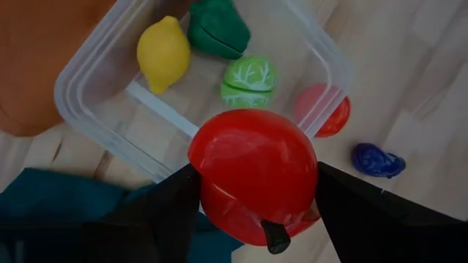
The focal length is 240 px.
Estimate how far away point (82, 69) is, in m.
0.16
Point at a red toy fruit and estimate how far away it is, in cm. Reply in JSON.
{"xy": [251, 175], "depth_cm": 8.3}
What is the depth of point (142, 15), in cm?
17.5
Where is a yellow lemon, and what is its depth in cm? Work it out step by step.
Position in the image: (162, 53)
Opposite edges: (140, 67), (188, 42)
Apparent size = √((188 − 140)² + (67 − 42)²) = 54 px
Real size ≈ 4.4 cm
Distance from the camera = focal length × real size ÷ apparent size = 240 × 4.4 ÷ 54 = 19.6 cm
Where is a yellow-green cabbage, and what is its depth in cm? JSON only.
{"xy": [249, 80], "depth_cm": 19.9}
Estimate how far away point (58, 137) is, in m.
0.22
